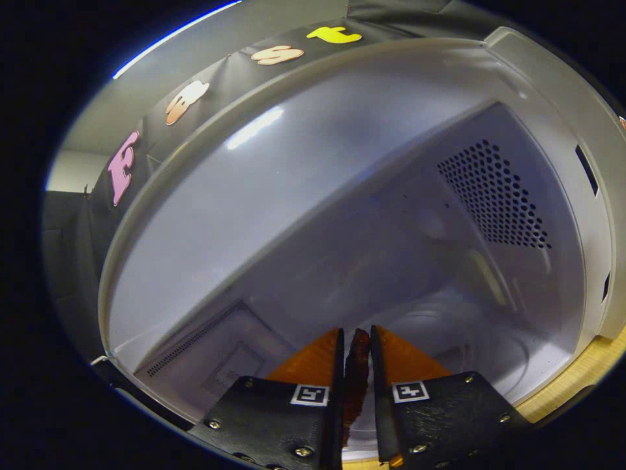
> Depth order question: does the point at (455, 392) come after the point at (282, 383) going away from the camera? (yes/no)
No.
> Tell me the distance from the camera to the point at (407, 387).
56 mm.
> From this vantage point, how far off is the point at (418, 388)?
53 mm.
> Depth of the point at (312, 392) from the viewer?
60 mm.
